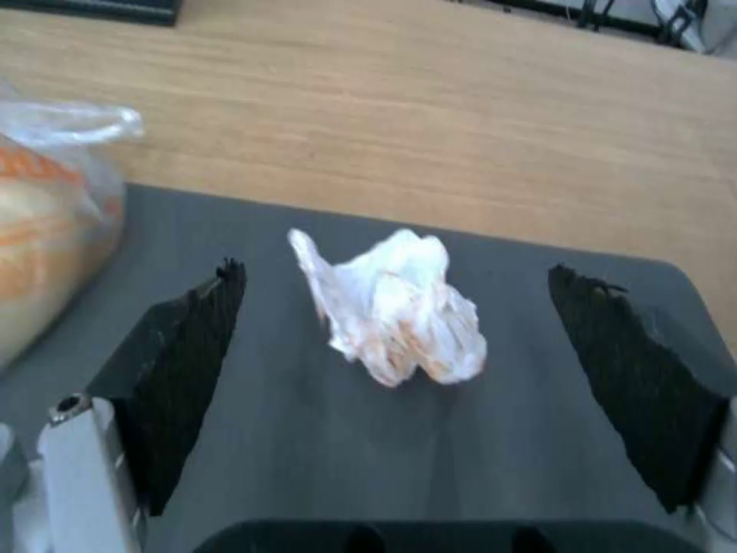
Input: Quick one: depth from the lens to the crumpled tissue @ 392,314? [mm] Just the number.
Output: 160
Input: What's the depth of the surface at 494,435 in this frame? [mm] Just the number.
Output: 167
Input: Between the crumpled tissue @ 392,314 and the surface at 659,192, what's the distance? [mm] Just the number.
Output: 267
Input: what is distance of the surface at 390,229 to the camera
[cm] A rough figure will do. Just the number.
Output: 21
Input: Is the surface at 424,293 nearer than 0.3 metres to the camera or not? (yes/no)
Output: Yes.
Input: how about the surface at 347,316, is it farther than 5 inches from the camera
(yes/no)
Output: Yes.
